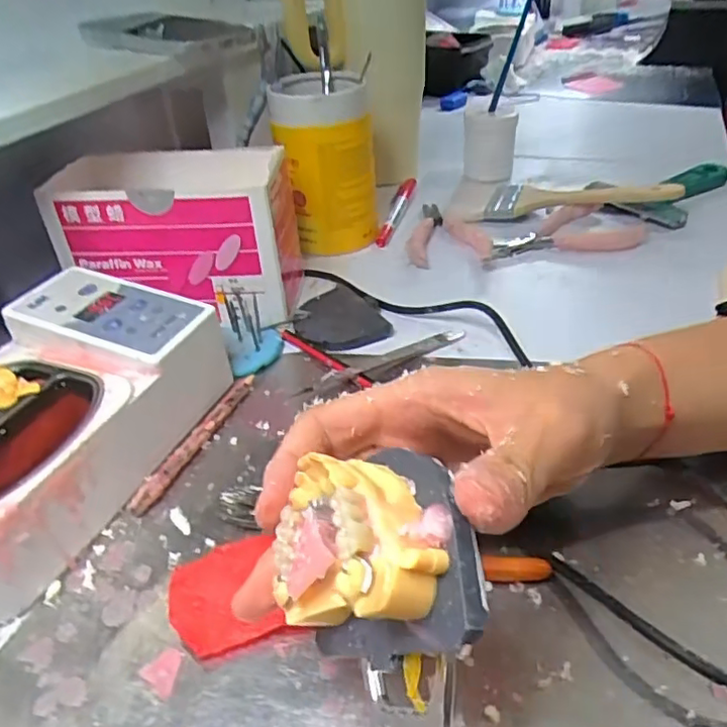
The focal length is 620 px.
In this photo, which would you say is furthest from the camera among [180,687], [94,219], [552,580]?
[94,219]

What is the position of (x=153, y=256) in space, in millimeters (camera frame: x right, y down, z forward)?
(-143, -73, 423)

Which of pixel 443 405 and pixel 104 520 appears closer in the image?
pixel 443 405

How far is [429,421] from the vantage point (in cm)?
22.1

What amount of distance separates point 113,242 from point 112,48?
166 millimetres

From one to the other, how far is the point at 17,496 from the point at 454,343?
0.881ft

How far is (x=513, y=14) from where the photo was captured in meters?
1.149

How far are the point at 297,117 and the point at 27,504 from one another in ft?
1.135

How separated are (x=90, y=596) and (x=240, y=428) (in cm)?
11.8

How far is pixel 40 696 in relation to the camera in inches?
9.69

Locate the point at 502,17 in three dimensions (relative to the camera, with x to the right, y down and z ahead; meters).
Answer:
(0.254, -0.633, 1.130)

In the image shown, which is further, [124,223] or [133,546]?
[124,223]

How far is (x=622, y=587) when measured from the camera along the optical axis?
0.270 metres

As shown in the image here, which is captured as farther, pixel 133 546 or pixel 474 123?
pixel 474 123

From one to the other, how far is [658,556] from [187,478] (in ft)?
0.781

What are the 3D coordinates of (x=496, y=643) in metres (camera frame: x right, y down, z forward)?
(0.054, 0.113, 0.250)

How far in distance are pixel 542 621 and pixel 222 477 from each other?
17.6 cm

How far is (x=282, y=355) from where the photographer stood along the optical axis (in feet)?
1.396

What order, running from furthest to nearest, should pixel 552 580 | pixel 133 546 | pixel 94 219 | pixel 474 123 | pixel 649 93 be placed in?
pixel 649 93 → pixel 474 123 → pixel 94 219 → pixel 133 546 → pixel 552 580

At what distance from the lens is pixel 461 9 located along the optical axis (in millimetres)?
1190

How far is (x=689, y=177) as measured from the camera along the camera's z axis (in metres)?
0.593

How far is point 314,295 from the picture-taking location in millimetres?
489

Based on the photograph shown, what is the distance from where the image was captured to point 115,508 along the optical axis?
318 millimetres
